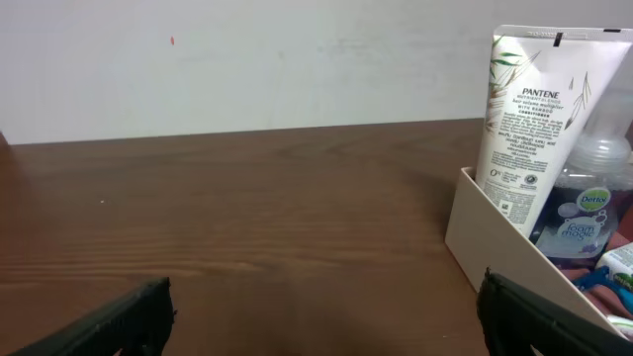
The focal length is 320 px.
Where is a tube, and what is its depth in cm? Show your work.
Position in the image: (529, 119)
Edge pixels: (489, 85), (579, 133)
Span in pixels = √((579 - 489)² + (133 - 85)²) = 102 px
True span ≈ 6.9 cm
Depth = focal length × true span / span in pixels = 320 × 6.9 / 102 = 21.6 cm
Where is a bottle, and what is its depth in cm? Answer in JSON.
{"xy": [584, 202], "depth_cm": 26.1}
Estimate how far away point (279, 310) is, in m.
0.281
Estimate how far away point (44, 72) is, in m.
0.531
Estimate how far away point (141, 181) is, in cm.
47.0
